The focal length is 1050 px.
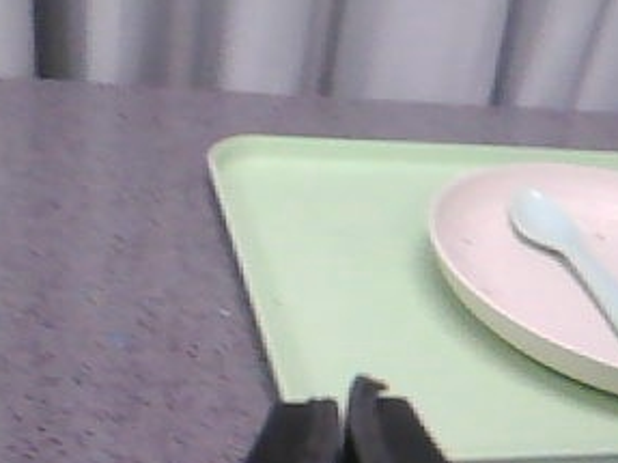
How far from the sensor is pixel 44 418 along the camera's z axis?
0.382m

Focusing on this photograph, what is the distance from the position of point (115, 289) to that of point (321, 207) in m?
0.137

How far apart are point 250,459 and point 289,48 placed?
0.608m

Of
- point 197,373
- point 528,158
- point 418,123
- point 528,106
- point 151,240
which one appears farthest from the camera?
point 528,106

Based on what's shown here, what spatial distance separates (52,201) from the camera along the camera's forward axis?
524 mm

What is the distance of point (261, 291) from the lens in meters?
0.473

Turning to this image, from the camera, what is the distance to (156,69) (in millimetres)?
699

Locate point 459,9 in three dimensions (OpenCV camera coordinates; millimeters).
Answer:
(101, -149, 704)

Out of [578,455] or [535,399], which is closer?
[578,455]

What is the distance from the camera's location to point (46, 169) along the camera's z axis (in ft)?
1.816

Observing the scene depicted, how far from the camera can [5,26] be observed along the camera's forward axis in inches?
25.20

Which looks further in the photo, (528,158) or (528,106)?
(528,106)

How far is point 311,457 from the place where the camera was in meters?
0.103

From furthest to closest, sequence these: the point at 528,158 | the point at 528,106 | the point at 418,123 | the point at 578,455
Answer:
the point at 528,106 → the point at 418,123 → the point at 528,158 → the point at 578,455

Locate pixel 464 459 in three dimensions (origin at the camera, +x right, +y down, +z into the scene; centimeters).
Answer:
(5.6, 8.2, 37.7)

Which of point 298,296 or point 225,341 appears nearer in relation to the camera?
point 225,341

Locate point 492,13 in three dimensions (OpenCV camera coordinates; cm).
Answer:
(12.4, -14.7, 70.9)

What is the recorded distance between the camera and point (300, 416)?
4.44 inches

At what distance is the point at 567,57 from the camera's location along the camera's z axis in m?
0.742

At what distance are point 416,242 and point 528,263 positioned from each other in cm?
5.7

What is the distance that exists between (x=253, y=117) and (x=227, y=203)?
14.6 cm

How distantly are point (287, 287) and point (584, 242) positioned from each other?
173mm

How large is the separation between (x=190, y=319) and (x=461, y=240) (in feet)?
0.500
